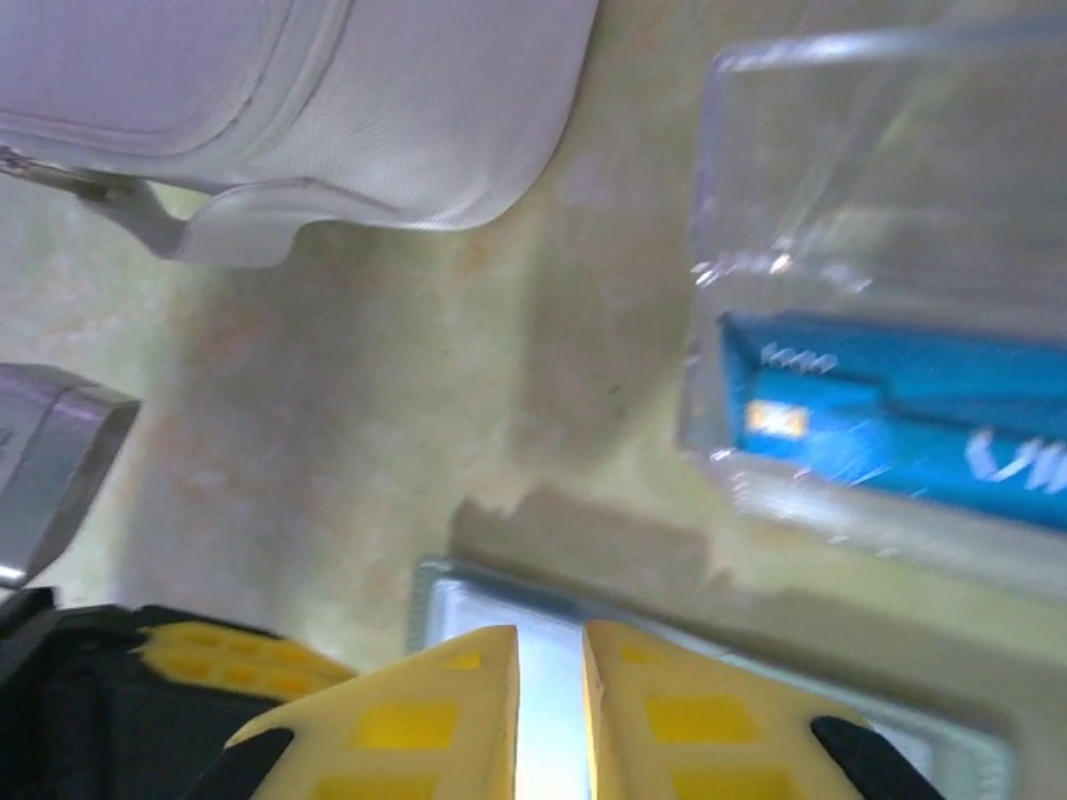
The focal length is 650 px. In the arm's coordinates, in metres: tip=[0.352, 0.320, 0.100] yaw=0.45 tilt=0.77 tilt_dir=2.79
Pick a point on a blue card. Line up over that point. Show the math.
Blue card: at (902, 425)
Going straight down, the gripper lands at: (738, 567)
Gap right in the picture ≈ 0.042 m
Gap up in the picture ≈ 0.032 m
Picture right, in the arm's axes = (cos(yaw), sin(yaw)) = (cos(0.45), sin(0.45)) = (0.900, 0.435)
Picture up, in the arm's axes = (-sin(yaw), cos(yaw)) = (-0.435, 0.900)
Move = gap right × picture right + gap up × picture up = 0.042 × (0.900, 0.435) + 0.032 × (-0.435, 0.900) = (0.024, 0.047) m
Goal = tip + move = (0.352, 0.320) + (0.024, 0.047) = (0.376, 0.367) m
Distance to move = √(0.024² + 0.047²) = 0.053 m
Already lined up (within 0.02 m)? 0.053 ≥ 0.02, so no
